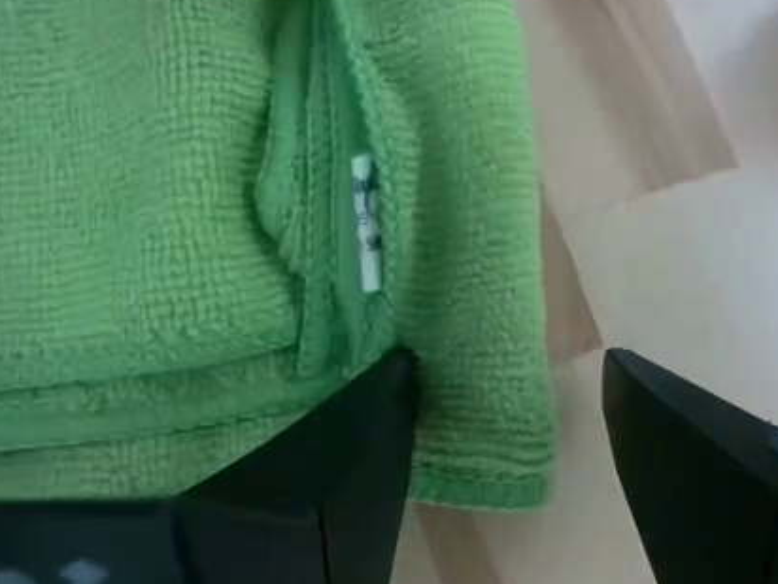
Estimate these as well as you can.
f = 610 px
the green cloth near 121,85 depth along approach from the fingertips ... 0.6 in.
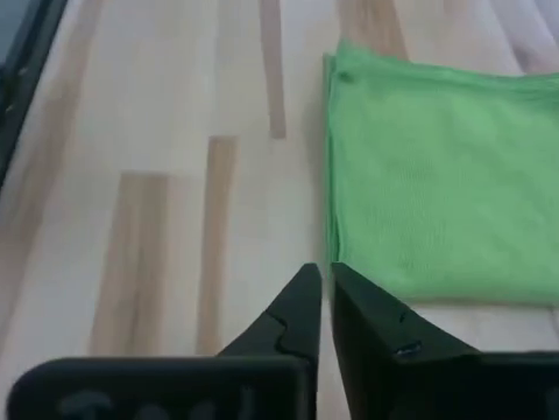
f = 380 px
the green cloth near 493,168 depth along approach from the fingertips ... 5.0 in.
